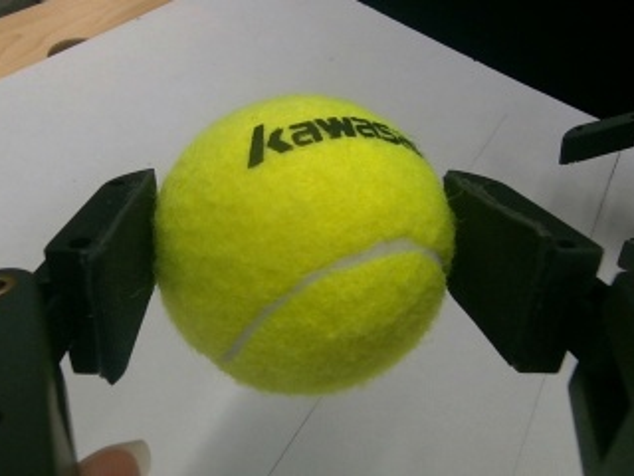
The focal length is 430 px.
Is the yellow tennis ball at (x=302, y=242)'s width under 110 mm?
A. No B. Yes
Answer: B
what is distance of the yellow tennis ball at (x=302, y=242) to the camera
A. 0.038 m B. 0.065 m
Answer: B
